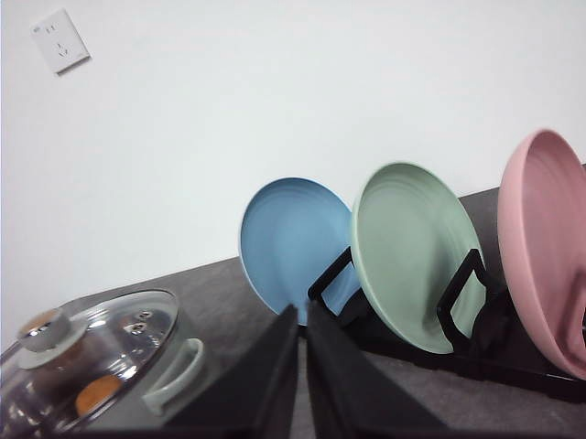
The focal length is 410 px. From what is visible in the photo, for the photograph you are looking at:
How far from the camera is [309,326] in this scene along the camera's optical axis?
111 millimetres

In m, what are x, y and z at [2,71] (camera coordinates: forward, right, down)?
(0.840, -0.608, -0.299)

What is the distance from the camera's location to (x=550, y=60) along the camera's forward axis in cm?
63.9

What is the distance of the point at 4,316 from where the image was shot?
1.132m

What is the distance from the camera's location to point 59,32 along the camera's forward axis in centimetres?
79.5

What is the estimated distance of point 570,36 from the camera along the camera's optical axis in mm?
620

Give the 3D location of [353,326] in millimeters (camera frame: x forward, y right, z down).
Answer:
(517, 66, 135)

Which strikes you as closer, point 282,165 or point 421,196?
point 421,196

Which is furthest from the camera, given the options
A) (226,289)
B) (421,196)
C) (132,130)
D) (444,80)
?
(132,130)

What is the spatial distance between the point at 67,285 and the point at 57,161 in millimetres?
330

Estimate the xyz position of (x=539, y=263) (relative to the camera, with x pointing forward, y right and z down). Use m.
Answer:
(0.359, 0.205, 0.039)

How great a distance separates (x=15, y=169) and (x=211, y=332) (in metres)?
0.634

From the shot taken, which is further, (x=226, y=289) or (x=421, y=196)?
(x=226, y=289)

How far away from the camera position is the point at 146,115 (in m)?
0.815

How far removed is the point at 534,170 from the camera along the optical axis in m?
0.368

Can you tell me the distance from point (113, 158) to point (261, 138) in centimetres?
32.6

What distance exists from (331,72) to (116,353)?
0.539m

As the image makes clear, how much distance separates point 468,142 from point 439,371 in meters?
0.437

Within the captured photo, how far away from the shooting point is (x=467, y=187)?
74.7 cm

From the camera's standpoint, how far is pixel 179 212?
889mm

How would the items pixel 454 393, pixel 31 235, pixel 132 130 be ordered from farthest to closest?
1. pixel 31 235
2. pixel 132 130
3. pixel 454 393

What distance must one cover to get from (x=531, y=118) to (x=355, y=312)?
443 mm

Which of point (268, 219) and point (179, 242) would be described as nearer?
point (268, 219)
